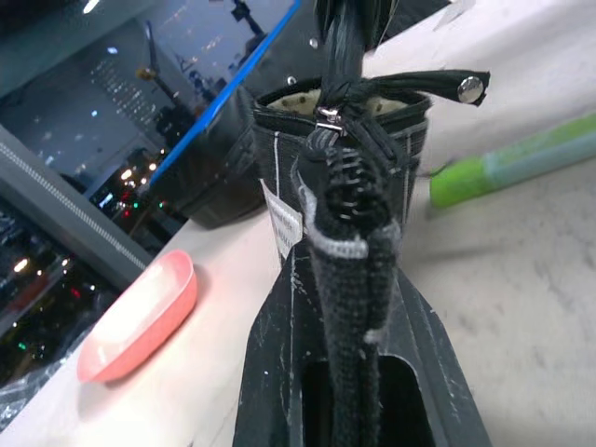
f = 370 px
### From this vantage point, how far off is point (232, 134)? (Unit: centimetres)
41.3 cm

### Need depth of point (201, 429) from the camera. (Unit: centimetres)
23.6 cm

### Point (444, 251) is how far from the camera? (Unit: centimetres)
20.7 cm

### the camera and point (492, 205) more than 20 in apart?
nope

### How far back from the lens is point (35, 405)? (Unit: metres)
0.491 m

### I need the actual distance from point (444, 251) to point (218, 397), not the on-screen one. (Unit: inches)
6.9 in

